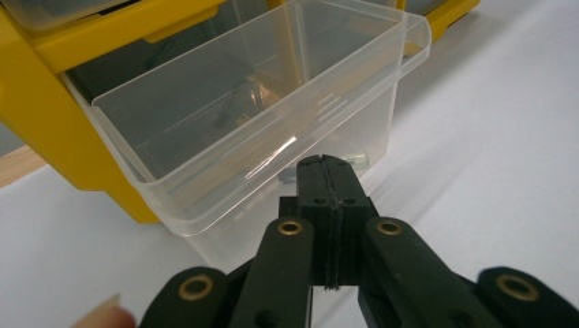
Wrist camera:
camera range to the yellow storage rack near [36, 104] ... 114 millimetres
